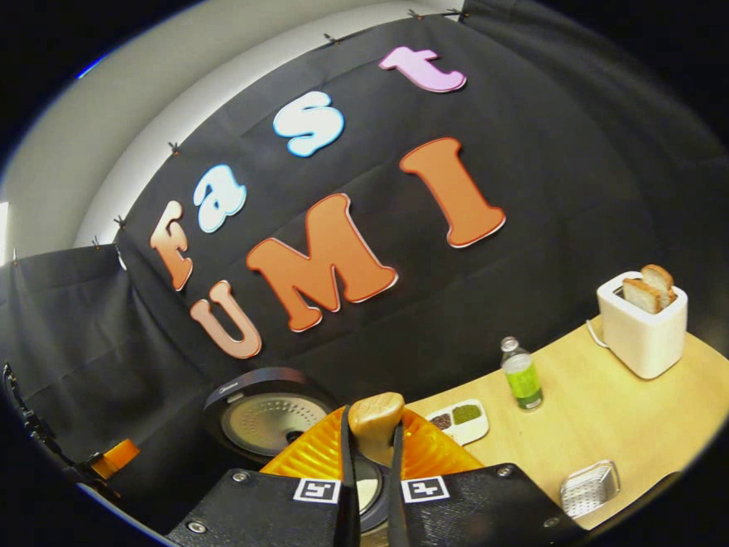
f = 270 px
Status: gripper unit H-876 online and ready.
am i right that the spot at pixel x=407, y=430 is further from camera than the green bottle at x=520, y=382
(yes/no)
no
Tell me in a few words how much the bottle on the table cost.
Can't tell from the photo
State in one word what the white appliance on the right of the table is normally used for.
Toasting
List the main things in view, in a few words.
Wall letters, toaster, bread, bottle, divided tray, grater, gripper
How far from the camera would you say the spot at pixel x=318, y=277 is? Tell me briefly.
The z-distance from the camera to the spot at pixel x=318, y=277 is 69.4 centimeters.
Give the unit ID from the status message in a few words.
H-876
